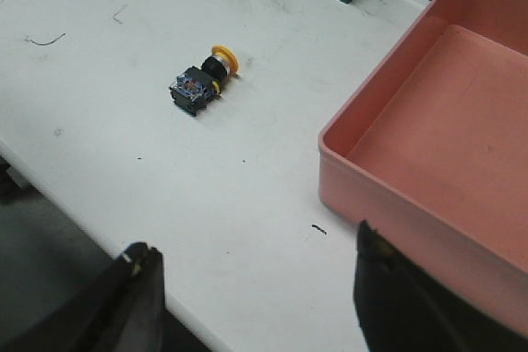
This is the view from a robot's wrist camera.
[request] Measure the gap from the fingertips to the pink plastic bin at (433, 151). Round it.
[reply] 0.39 metres
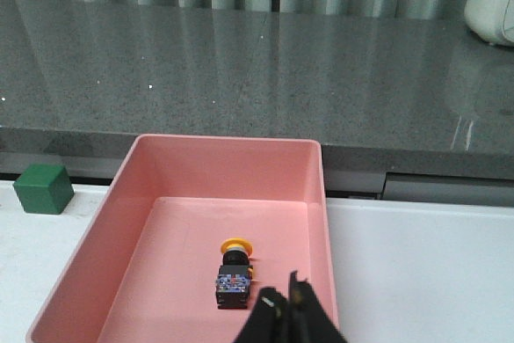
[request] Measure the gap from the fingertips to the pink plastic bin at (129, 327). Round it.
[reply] 0.38 metres
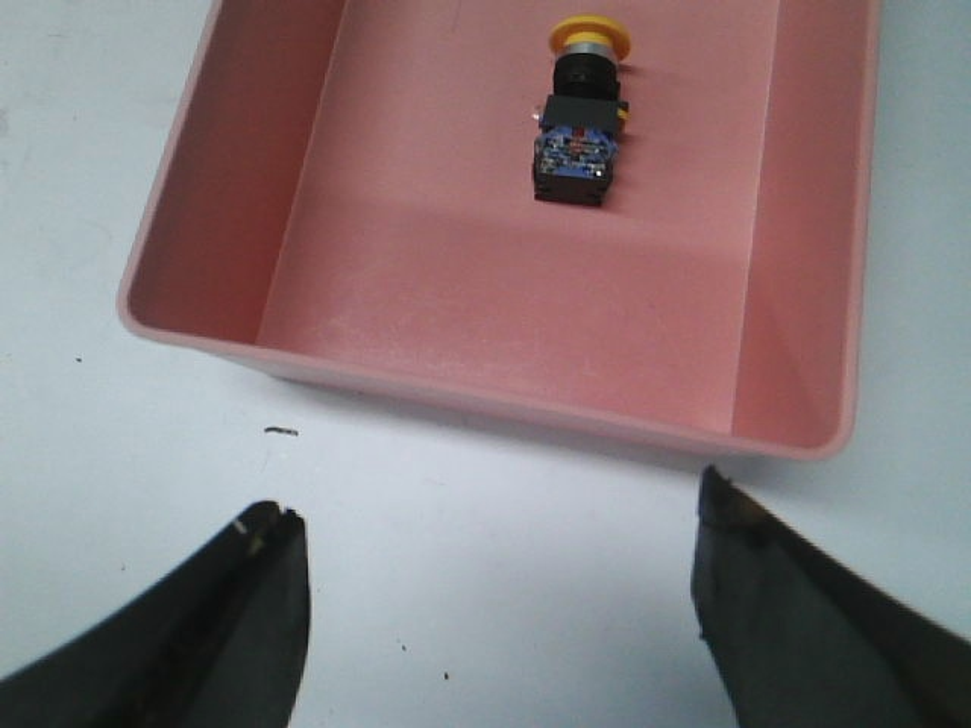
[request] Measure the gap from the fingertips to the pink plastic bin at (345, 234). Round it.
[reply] 0.27 metres
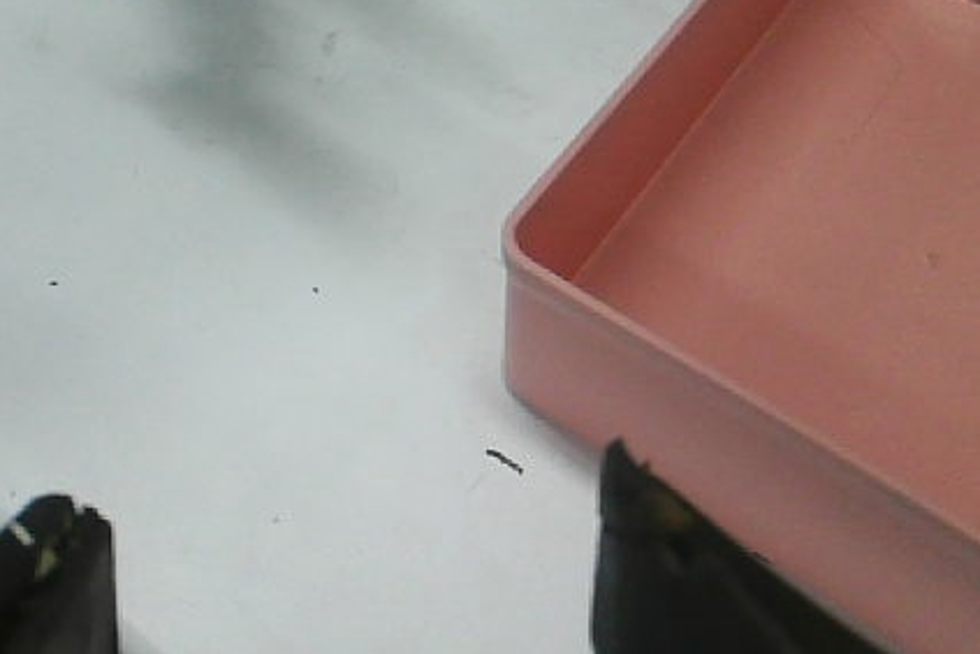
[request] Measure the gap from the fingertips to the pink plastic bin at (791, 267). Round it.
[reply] 0.39 metres
